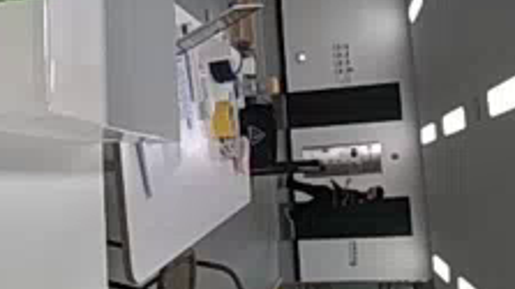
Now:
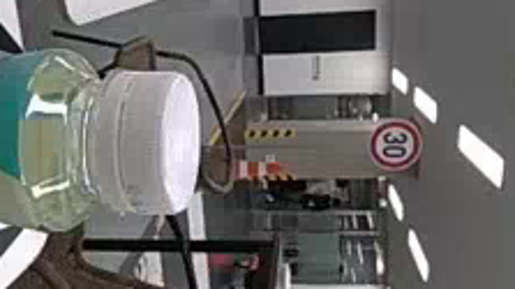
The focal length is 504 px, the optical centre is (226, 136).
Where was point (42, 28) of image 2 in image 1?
hidden
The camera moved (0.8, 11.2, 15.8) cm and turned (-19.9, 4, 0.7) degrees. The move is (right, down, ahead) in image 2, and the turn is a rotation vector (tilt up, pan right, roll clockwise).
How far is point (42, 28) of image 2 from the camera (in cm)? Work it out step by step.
Same point in image 1: hidden, so can't triangulate
Depth ≈ 202.6 cm
